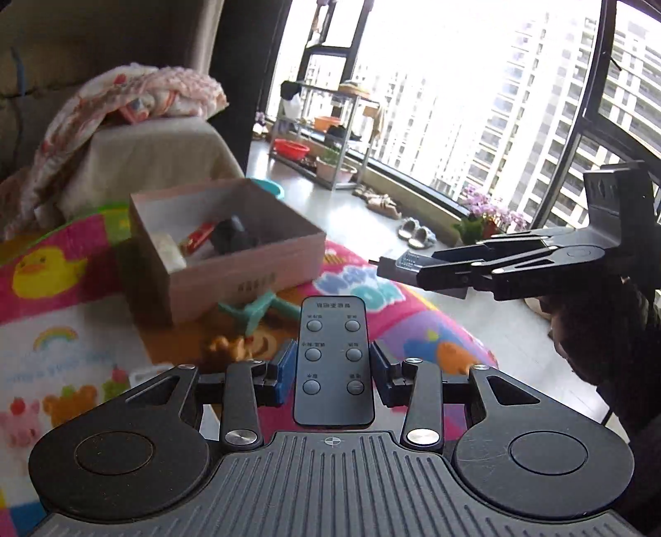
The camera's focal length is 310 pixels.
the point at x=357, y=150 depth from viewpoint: 236 centimeters
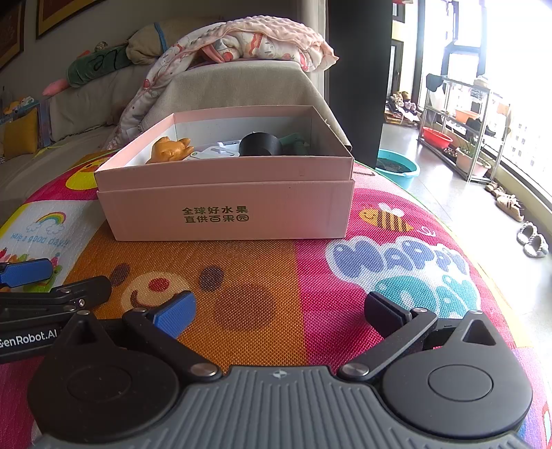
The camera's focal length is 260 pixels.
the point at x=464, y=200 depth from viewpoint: 136 centimeters
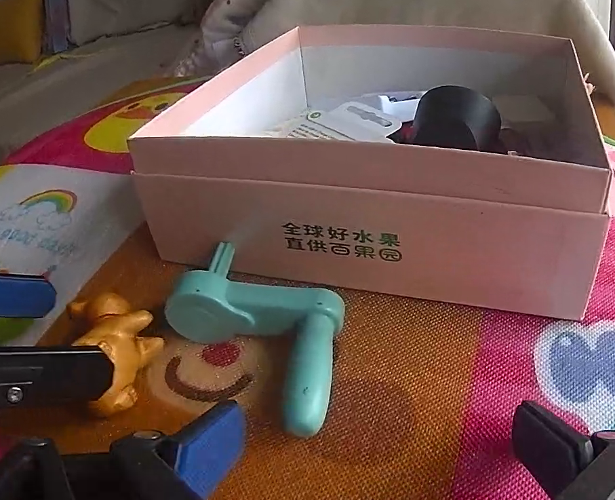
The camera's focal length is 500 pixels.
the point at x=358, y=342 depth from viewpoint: 19 centimeters
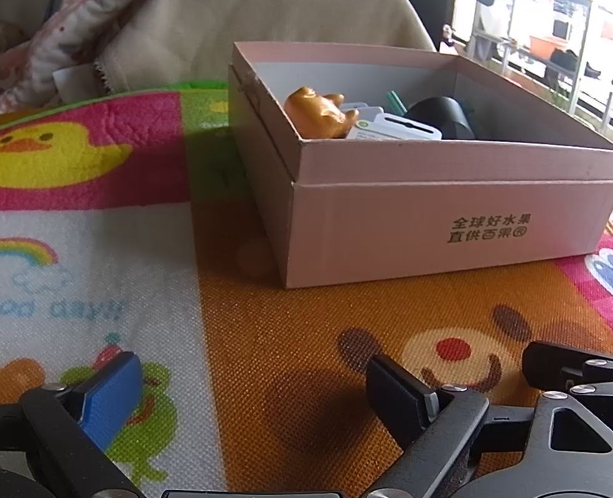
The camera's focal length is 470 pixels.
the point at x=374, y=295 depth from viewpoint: 20 centimeters
